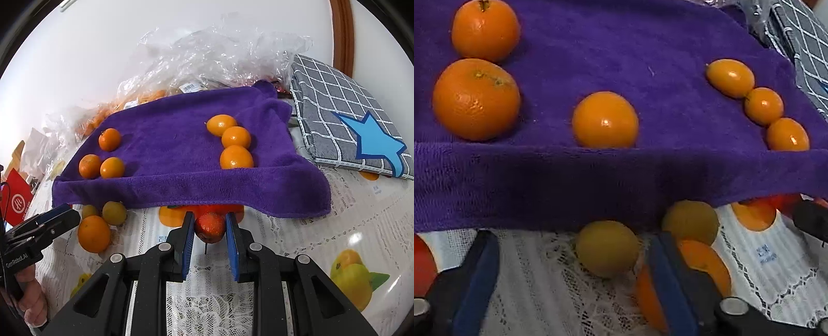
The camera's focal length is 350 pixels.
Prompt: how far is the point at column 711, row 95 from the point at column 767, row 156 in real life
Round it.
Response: Around 0.10m.

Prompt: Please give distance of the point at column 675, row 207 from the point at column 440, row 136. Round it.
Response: Around 0.11m.

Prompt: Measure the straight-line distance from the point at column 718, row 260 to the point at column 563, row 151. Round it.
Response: Around 0.08m.

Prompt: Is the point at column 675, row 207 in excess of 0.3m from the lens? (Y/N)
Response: N.

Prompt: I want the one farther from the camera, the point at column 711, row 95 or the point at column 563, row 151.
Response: The point at column 711, row 95.

